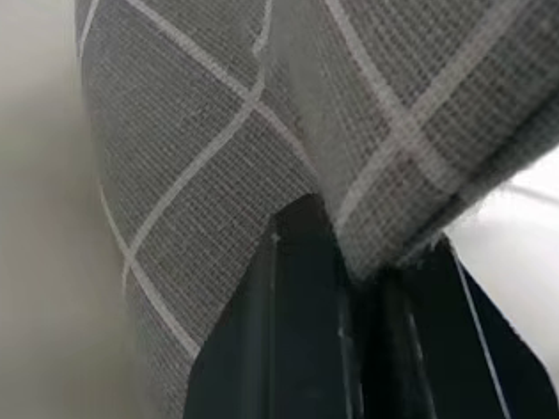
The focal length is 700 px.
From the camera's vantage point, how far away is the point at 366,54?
0.071 meters

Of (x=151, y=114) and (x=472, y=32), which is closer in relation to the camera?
(x=472, y=32)

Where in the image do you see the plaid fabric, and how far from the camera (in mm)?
[290,11], 90 mm

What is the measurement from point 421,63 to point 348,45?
0.011 metres

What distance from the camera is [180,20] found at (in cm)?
11.7

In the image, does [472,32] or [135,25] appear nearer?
[472,32]

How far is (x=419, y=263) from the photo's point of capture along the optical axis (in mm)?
68

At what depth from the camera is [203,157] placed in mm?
110

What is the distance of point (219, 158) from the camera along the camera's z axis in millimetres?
107

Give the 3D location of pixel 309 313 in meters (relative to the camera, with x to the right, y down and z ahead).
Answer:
(0.003, 0.009, 0.064)

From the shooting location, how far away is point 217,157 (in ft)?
0.353

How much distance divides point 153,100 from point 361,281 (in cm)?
6.4

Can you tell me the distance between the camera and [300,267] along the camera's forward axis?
0.222ft

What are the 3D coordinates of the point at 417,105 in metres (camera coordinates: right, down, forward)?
(0.013, -0.010, 0.066)

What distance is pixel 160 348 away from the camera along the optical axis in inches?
4.56

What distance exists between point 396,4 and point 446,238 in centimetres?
2.4

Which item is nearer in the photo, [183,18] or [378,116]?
[378,116]
